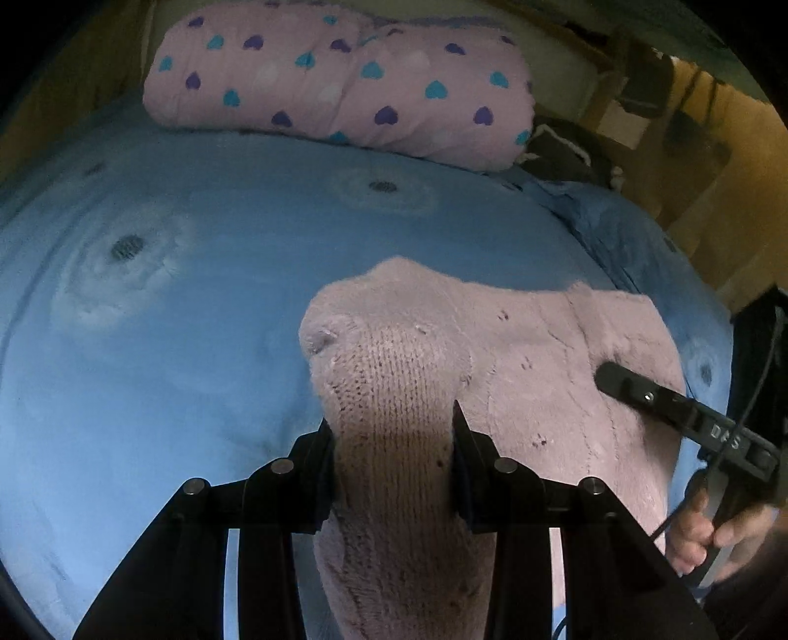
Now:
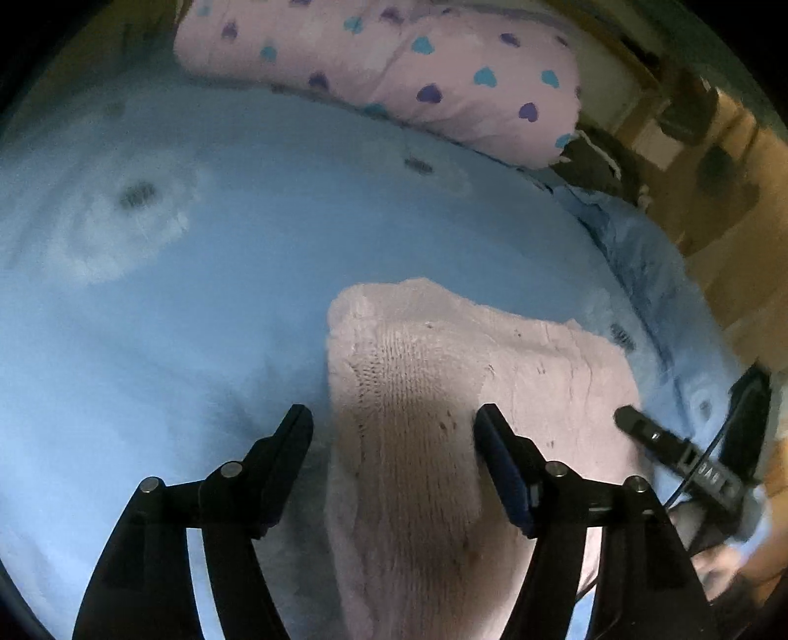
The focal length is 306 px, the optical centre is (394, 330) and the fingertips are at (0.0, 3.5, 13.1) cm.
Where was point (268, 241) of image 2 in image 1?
[249, 276]
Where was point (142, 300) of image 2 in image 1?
[144, 340]
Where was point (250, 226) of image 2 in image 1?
[232, 264]
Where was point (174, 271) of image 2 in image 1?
[169, 312]
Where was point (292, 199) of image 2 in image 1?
[267, 236]
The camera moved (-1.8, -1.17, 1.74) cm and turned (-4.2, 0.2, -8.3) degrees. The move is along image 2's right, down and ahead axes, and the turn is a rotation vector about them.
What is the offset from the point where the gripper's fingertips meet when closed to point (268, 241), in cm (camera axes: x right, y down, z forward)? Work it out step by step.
Match in image 1: (249, 276)
Lens distortion: too large to triangulate
Depth by eye ≈ 20.8 cm
Right of the camera ≈ -9.4 cm
Down from the camera ≈ -6.6 cm
Offset = (right, down, depth) − fingertips = (-9.4, -6.6, 20.8) − (0.0, 3.5, 13.1) = (-9.4, -10.1, 7.7) cm
If I closed now, would that point be between the fingertips? no
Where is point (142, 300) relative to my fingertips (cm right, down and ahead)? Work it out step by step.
Match in image 1: (144, 340)
Lens distortion: large, but it has little effect on this depth
With the camera's turn undone = (144, 340) rotated by (4.2, -0.2, 8.3) degrees = (144, 281)
Shift in y = 281 − 300 = -19 px
Pixels from centre = 281 − 330 = -49 px
Depth = (focal length × move down − pixels from centre × move ahead) ÷ shift = (306 × (-1.17) − (-49) × 1.74) ÷ (-19) = (-358.02 − (-85.26)) ÷ (-19) = -272.76 ÷ (-19) = 14.4 cm
Right of the camera ≈ -16.1 cm
Down from the camera ≈ -1.9 cm
Offset = (right, down, depth) − fingertips = (-16.1, -1.9, 14.4) − (0.0, 3.5, 13.1) = (-16.1, -5.4, 1.3) cm
If I closed now, would that point be between the fingertips? no
